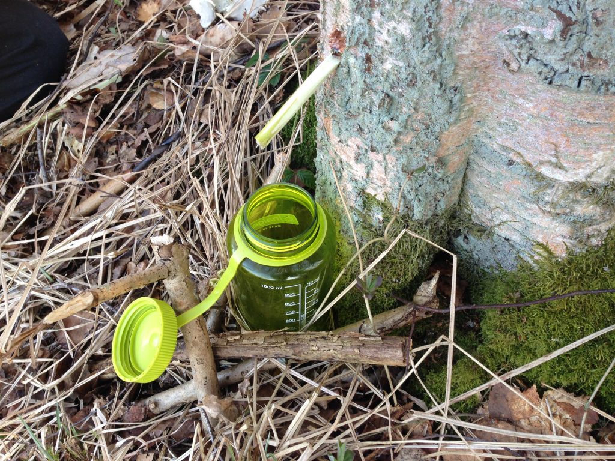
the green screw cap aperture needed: 6.8cm
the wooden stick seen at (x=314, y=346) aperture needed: 2.4cm
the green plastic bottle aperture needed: 9.0cm
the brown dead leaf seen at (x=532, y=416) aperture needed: 5.7cm
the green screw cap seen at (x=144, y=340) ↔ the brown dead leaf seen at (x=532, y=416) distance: 32.2cm
